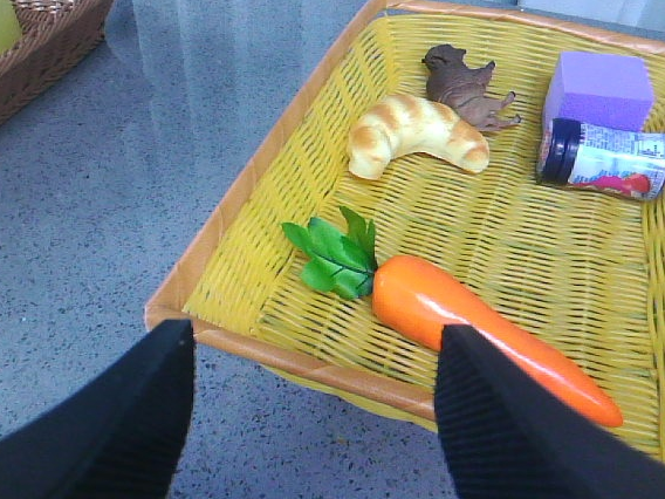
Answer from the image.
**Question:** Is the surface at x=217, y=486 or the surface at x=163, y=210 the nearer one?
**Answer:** The surface at x=217, y=486

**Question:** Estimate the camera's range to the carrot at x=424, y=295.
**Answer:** 0.311m

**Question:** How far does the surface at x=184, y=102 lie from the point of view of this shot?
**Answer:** 0.494m

